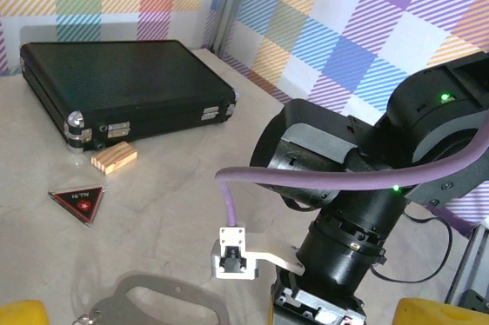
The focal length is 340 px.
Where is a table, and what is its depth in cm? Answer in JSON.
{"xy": [22, 241], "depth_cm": 36.4}
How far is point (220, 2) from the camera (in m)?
0.84
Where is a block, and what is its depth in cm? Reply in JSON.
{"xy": [113, 156], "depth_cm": 47.4}
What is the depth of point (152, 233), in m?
0.42
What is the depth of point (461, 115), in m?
0.20
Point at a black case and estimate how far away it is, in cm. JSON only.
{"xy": [117, 76], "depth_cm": 51.9}
